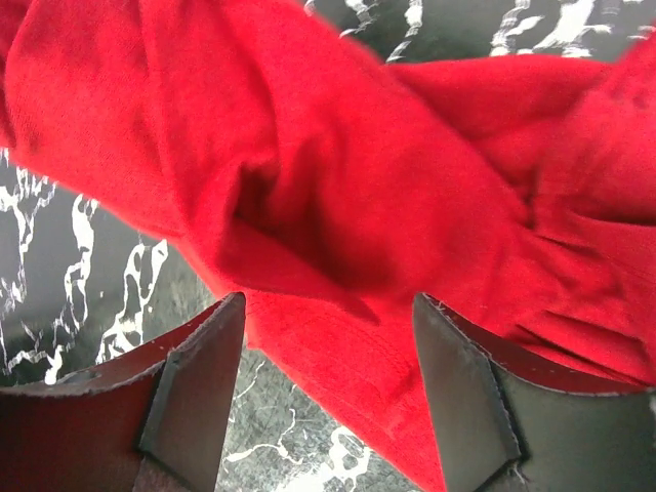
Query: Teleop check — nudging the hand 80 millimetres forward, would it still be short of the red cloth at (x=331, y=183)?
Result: No
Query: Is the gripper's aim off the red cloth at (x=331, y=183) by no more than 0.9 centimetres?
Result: No
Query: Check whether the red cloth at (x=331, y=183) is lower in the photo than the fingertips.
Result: No
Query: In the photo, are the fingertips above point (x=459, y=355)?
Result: Yes
